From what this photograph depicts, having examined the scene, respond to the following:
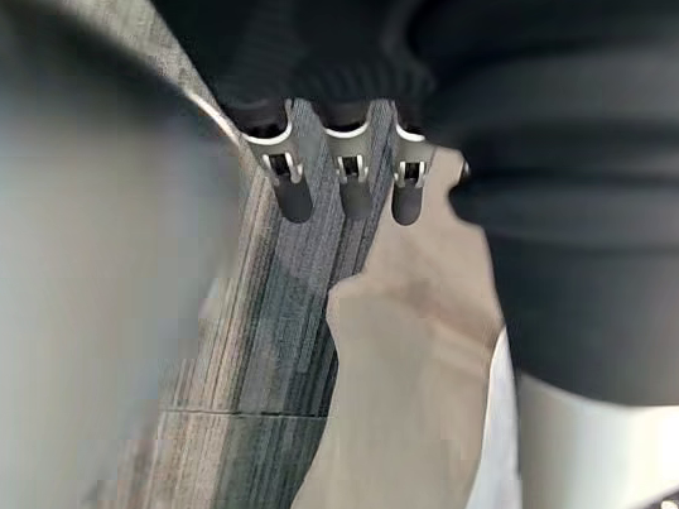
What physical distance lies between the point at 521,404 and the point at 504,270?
31 mm

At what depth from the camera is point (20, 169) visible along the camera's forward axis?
112 millimetres

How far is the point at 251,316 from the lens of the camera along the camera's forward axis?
0.652 m

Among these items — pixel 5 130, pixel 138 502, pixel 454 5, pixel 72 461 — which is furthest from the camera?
pixel 138 502

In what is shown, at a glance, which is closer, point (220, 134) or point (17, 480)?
point (17, 480)

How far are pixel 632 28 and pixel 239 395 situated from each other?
2.332 feet

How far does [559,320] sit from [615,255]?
0.58 inches

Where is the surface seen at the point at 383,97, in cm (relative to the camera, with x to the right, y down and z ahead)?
(0.9, -3.2, 7.9)

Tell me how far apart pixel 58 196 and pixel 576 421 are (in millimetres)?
148

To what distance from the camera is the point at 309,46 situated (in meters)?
0.070

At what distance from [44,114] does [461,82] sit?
11.6 cm

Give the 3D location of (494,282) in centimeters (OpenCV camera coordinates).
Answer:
(3.1, 0.6, 7.3)

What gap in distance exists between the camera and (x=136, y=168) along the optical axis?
148 mm

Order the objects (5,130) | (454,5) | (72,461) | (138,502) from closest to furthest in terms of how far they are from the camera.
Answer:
(454,5), (5,130), (72,461), (138,502)

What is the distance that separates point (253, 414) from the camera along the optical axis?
682 mm

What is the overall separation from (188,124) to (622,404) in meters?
0.171

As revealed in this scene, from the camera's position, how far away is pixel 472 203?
64 mm

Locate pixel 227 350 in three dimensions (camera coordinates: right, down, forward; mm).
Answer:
(-184, 160, 647)

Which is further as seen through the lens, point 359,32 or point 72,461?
point 72,461

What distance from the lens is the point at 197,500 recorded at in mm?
675

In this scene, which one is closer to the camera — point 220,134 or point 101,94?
point 101,94

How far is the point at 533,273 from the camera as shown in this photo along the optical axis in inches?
2.45

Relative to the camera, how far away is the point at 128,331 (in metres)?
0.166
